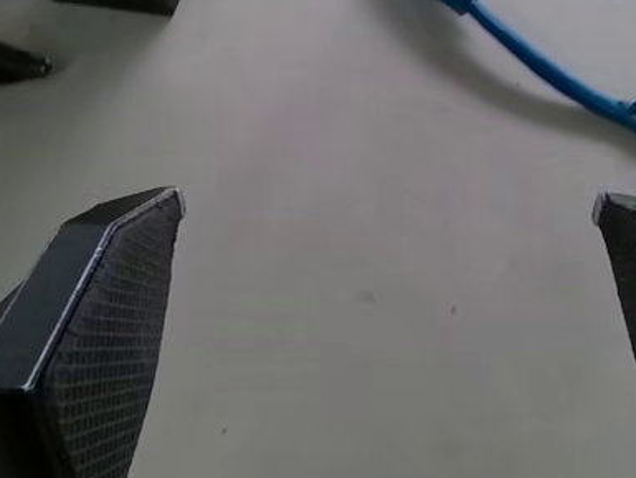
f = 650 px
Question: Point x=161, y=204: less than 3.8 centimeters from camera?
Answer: No.

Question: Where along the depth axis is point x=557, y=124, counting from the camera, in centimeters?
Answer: Around 17.2 centimeters.

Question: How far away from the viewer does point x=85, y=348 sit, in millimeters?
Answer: Around 67 millimeters.

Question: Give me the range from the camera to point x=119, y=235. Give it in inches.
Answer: Around 3.0 inches.

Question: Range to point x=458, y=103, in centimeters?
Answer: Around 17.9 centimeters.

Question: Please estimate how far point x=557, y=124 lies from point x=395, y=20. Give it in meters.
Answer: Around 0.057 meters.

